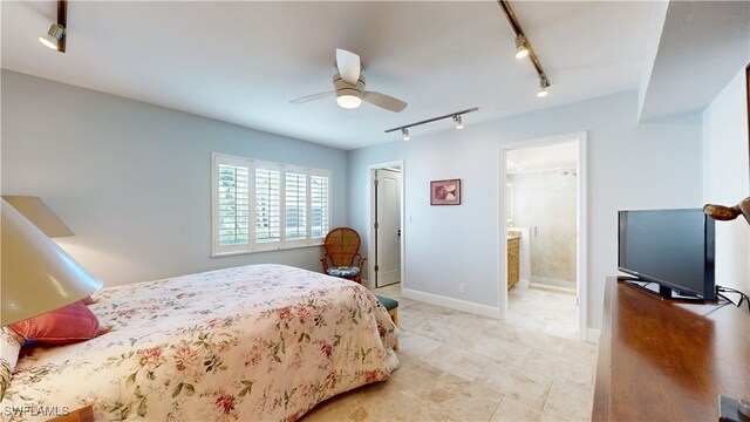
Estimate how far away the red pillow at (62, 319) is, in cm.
125.8
